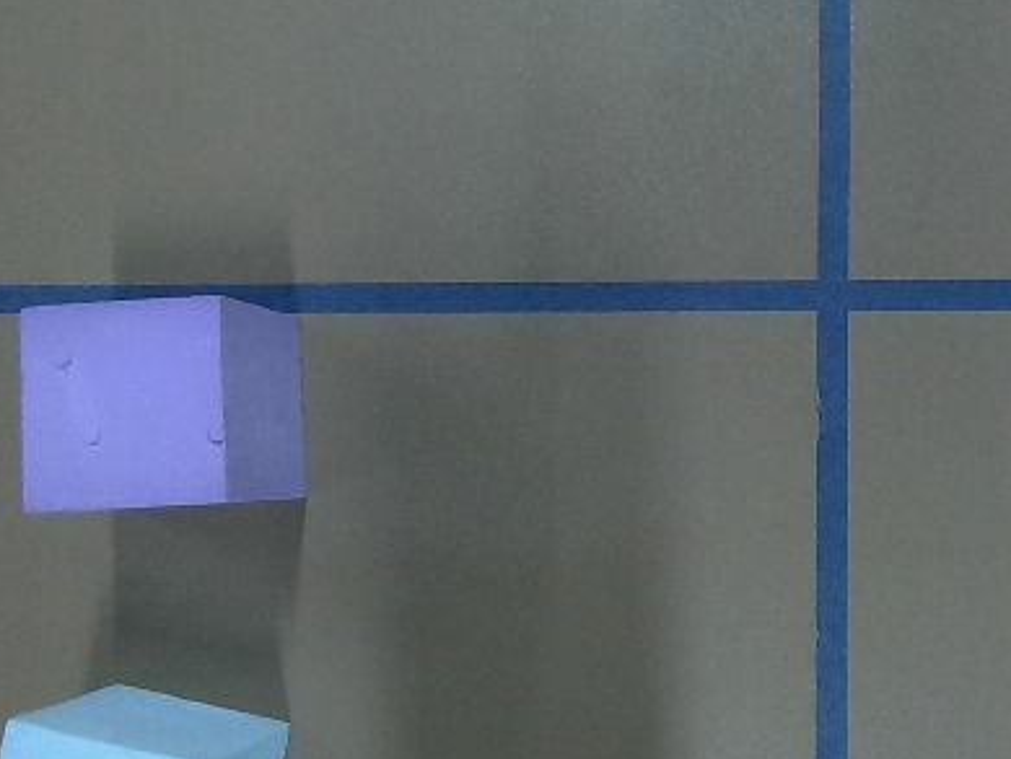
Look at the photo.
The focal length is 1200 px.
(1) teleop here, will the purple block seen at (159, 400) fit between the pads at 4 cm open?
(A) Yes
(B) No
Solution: (B) No
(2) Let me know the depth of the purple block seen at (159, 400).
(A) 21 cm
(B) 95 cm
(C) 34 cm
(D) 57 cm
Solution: (C) 34 cm
